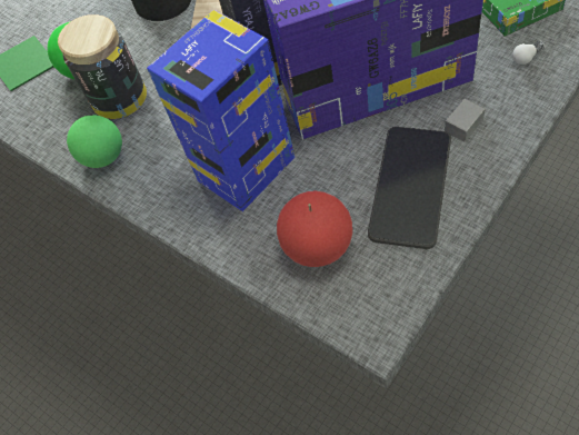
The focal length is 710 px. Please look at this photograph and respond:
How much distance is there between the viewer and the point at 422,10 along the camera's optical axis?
68.3 centimetres

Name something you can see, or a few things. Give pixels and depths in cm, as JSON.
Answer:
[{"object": "tile", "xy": [21, 63], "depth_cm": 90.4}, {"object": "phone", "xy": [410, 188], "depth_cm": 72.6}, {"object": "box", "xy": [372, 38], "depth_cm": 69.3}]

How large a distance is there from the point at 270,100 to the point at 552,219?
3.603ft

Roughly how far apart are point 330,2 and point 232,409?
1.014 meters

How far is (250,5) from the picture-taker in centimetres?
72.3

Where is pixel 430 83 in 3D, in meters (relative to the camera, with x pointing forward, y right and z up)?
(0.778, 0.157, 0.148)

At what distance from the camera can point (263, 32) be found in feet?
2.489

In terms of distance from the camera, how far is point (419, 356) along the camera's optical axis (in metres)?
1.459

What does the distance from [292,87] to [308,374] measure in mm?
889

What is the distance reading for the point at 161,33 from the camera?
904mm

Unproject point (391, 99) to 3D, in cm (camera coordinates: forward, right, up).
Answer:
(77.8, 11.4, 13.1)

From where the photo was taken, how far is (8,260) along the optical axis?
5.668ft

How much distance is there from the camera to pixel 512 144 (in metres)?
0.746

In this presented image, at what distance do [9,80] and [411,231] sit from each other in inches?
20.92

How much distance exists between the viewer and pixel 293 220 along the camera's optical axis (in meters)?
0.659
